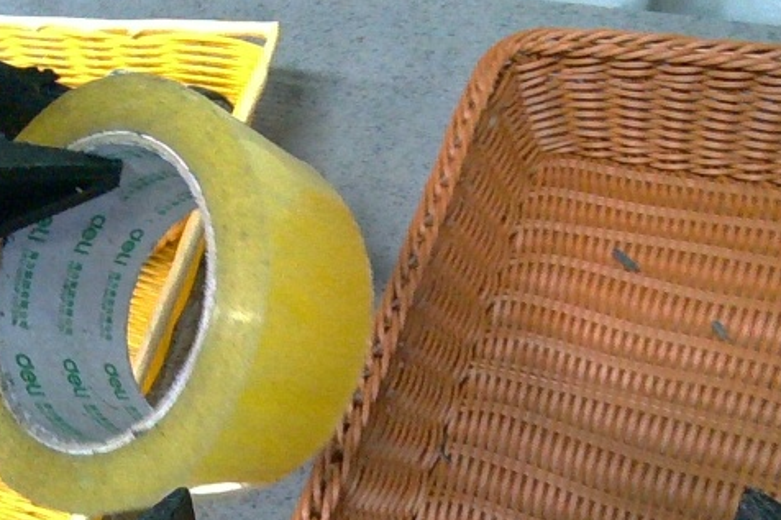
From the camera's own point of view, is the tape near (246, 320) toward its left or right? Left
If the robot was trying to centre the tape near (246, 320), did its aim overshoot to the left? No
